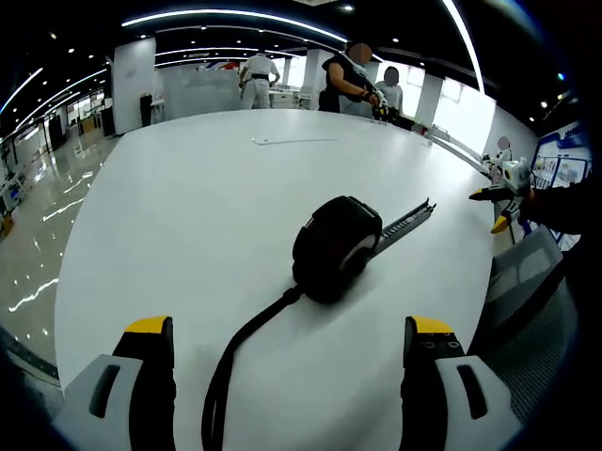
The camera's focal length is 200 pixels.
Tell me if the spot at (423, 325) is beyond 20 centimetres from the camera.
No.
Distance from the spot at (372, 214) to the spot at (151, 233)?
About 26.8 centimetres, straight-line.
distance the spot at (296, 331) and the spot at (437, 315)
They're about 17.6 centimetres apart.
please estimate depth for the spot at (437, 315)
It's 18.4 centimetres away.
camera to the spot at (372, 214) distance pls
It's 15.4 centimetres away.
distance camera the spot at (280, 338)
Somewhere near 15.6 centimetres.
